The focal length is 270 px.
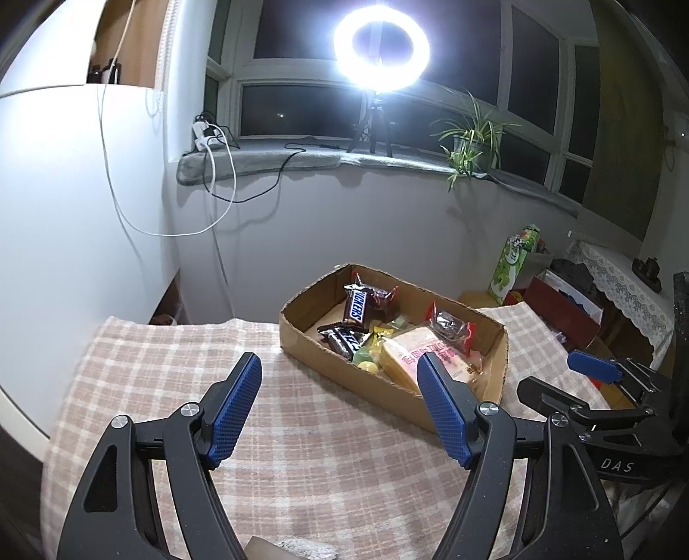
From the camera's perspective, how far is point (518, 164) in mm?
1448

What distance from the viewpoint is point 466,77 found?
1091 mm

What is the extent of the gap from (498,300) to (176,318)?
1.147m

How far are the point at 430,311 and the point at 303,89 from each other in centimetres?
132.5

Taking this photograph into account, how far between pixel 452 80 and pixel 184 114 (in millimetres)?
1439

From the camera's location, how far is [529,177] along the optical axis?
151.8 centimetres

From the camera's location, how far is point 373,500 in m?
0.182

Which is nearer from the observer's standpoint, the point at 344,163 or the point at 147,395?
the point at 147,395

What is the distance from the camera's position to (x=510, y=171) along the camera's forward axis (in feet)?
4.845

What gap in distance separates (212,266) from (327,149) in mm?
484

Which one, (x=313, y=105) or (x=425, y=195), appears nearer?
(x=425, y=195)

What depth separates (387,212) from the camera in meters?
0.717

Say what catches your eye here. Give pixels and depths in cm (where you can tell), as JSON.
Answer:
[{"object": "shallow cardboard box", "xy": [302, 345], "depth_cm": 28.4}, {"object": "ring light", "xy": [381, 48]}]

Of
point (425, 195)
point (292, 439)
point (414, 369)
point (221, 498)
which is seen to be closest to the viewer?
point (221, 498)

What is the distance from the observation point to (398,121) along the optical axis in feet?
4.046

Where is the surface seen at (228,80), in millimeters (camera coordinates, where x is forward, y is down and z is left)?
(926, -1017, 546)

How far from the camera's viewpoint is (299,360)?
0.317 meters

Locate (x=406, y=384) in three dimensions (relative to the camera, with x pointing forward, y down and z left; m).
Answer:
(0.270, 0.106, -0.073)
